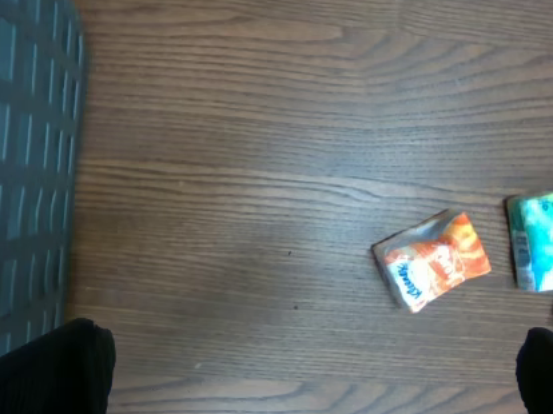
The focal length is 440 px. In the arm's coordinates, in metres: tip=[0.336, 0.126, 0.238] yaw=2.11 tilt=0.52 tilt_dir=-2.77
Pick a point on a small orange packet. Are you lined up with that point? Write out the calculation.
Small orange packet: pixel (433, 255)
Going straight down, the gripper lands at: (278, 253)
Offset right in the image ≈ 0.112 m
Offset up in the image ≈ 0.002 m
Image right, in the arm's axes = (cos(yaw), sin(yaw)) = (cos(2.11), sin(2.11)) = (-0.513, 0.858)
Image up, in the arm's axes = (-sin(yaw), cos(yaw)) = (-0.858, -0.513)
Move = offset right × image right + offset up × image up = 0.112 × (-0.513, 0.858) + 0.002 × (-0.858, -0.513) = (-0.059, 0.095) m
Target = tip + move = (0.336, 0.126) + (-0.059, 0.095) = (0.277, 0.221) m
Distance to move = √((-0.059)² + 0.095²) = 0.112 m
Lined up (within 0.02 m)? 0.112 ≥ 0.02, so no
